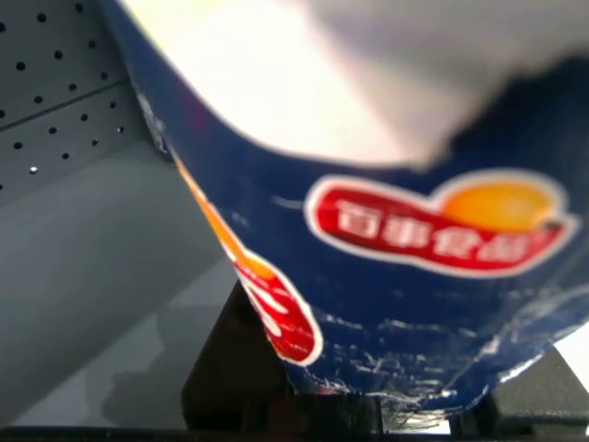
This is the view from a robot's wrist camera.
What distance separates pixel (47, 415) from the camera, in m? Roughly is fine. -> around 0.22 m
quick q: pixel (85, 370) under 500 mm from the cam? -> yes
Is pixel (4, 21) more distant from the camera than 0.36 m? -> no
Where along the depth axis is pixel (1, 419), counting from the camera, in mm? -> around 213 mm
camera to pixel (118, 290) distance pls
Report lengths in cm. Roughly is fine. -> around 27 cm
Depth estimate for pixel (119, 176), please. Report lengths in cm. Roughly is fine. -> around 34 cm
